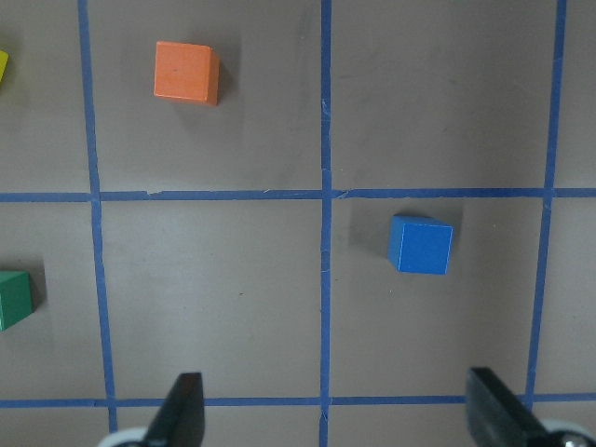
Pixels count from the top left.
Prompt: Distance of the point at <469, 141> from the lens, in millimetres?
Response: 453 mm

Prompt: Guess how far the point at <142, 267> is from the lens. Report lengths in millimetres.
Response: 471 mm

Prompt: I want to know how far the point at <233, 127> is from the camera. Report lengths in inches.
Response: 17.6 in

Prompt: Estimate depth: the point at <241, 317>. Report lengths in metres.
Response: 0.481 m

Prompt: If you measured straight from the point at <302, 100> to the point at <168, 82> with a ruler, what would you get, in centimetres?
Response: 13.3 cm

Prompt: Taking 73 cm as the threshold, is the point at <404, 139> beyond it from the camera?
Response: no

